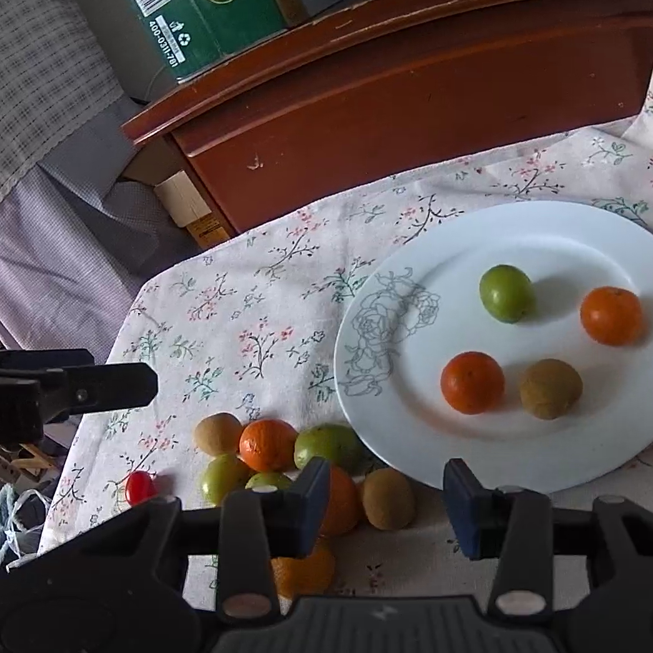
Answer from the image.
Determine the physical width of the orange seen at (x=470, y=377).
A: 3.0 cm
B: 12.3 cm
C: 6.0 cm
A
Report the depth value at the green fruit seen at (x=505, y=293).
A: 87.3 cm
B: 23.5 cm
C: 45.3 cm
B
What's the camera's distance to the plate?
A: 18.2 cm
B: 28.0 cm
B
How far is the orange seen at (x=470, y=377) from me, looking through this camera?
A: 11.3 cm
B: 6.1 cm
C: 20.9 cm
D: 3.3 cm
C
